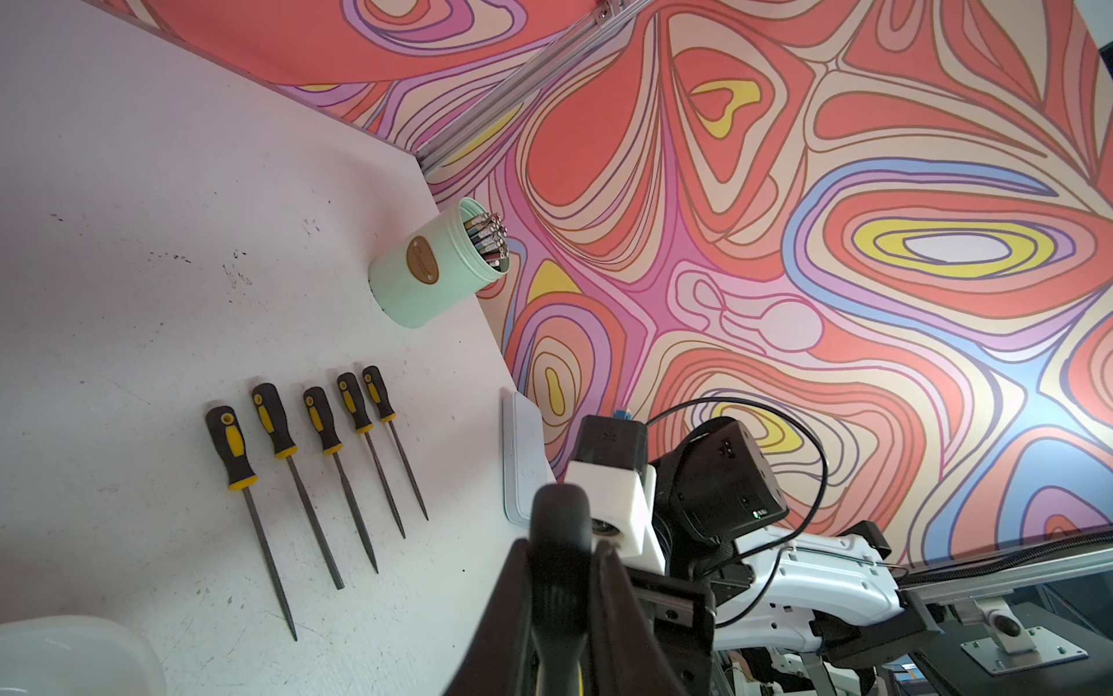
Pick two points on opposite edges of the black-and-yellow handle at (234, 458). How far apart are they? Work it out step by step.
Physical size: about 6.1 cm
Opposite edges: (216, 407), (245, 487)
Apparent size = sqrt((245 - 216)^2 + (487 - 407)^2) = 85 px
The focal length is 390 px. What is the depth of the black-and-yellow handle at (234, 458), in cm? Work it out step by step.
Distance from the camera = focal length * physical size / apparent size = 390 * 6.1 / 85 = 28.0 cm
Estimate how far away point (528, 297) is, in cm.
78.5
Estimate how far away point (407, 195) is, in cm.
67.5
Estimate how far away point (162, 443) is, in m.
0.270
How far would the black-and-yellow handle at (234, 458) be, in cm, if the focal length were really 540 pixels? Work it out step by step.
Distance from the camera = focal length * physical size / apparent size = 540 * 6.1 / 85 = 38.8 cm
